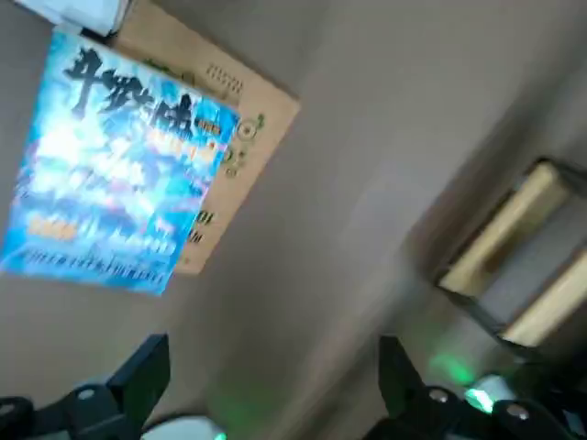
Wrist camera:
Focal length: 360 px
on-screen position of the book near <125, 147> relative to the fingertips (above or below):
Above
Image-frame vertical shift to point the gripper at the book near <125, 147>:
Up
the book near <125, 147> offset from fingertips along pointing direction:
0.150 m
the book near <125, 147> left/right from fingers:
0.136 m left
